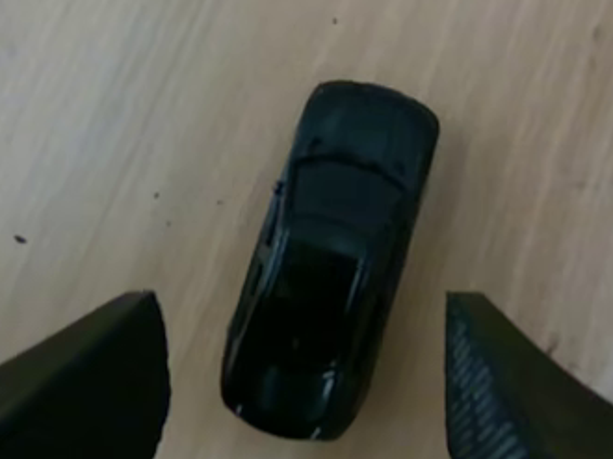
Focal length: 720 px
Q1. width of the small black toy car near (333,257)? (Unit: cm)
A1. Approx. 2.7 cm

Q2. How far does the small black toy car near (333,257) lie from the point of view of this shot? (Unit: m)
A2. Approx. 0.130 m

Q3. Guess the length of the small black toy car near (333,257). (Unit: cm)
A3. Approx. 6.8 cm

